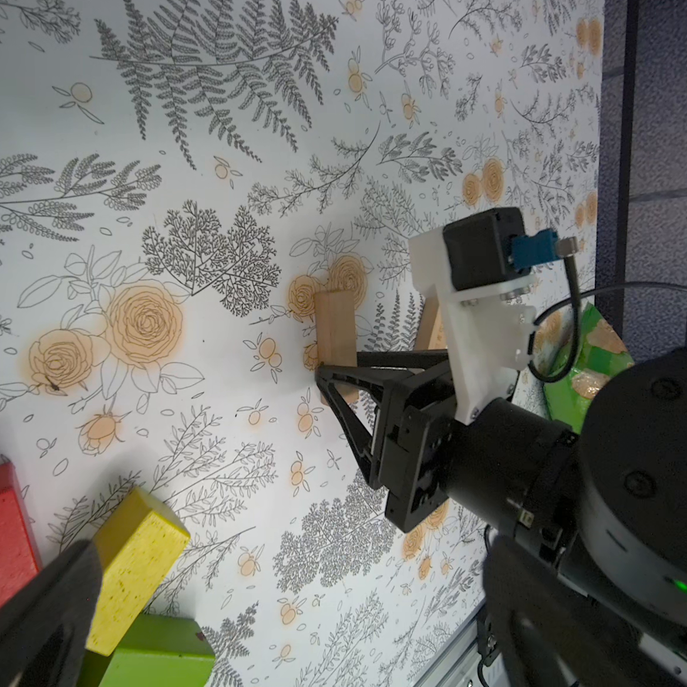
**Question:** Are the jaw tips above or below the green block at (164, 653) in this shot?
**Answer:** In the shot, the jaw tips are above the green block at (164, 653).

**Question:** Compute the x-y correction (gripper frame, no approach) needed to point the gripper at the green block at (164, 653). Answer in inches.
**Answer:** Go 2.4in left and 5.5in down.

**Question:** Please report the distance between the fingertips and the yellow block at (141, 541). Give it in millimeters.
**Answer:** approx 122mm

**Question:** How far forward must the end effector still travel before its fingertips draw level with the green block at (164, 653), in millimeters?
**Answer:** Roughly 48mm ahead of the tips.

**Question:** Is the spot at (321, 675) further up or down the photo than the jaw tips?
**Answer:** In the photo, the spot at (321, 675) appears further down.

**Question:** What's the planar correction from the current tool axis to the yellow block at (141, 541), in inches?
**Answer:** Go 2.7in left and 3.1in down.

